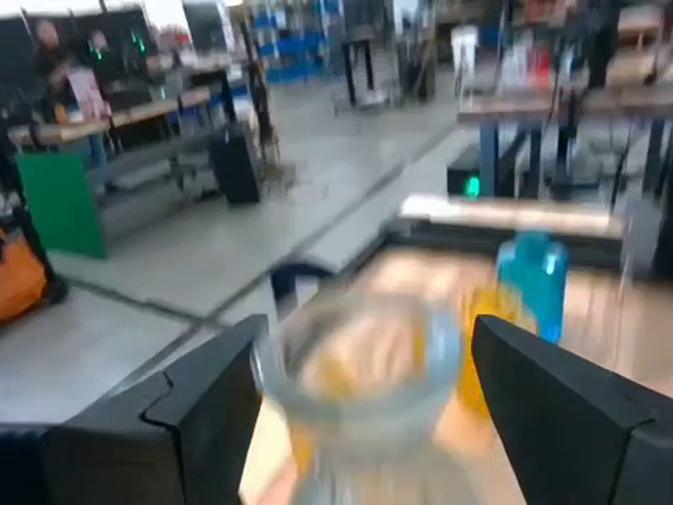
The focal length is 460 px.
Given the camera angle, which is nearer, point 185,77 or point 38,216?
point 38,216

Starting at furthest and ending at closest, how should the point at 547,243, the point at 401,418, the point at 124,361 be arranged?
the point at 124,361, the point at 547,243, the point at 401,418

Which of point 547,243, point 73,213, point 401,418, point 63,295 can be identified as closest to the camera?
point 401,418

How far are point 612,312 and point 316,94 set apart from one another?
18.082 ft

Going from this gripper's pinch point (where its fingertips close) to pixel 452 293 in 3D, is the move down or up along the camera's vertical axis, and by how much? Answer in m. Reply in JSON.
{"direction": "down", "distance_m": 0.030}

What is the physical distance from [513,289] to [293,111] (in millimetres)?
5526

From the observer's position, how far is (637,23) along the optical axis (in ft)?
5.51

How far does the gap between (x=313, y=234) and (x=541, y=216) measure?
2.25 meters

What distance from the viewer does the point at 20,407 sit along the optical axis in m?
1.82

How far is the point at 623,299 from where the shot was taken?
48.7 cm

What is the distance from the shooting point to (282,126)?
17.588ft

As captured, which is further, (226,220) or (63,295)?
(226,220)

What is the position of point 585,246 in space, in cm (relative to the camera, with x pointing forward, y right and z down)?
(58.1, 32.0, -0.8)

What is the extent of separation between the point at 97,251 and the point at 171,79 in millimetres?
1513

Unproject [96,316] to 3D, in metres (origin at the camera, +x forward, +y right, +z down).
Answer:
(2.388, -1.274, 0.338)

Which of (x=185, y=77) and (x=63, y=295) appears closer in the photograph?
(x=63, y=295)

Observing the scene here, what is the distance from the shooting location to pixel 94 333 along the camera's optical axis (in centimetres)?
224.5

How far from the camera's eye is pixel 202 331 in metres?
2.12

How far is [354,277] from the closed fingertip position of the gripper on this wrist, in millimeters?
504

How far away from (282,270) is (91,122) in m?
3.04

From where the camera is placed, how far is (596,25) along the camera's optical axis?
51.91 inches

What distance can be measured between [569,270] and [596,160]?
2399 mm

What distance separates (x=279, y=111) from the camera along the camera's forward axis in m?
5.64

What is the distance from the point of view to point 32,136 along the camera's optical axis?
9.961ft

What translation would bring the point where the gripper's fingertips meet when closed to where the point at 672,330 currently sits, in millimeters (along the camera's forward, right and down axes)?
(323, 313, 55)

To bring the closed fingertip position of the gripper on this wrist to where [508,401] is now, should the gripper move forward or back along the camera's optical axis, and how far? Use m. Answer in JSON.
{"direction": "back", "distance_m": 0.021}

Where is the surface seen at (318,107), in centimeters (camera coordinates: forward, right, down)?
(568.5, -22.1, -181.3)
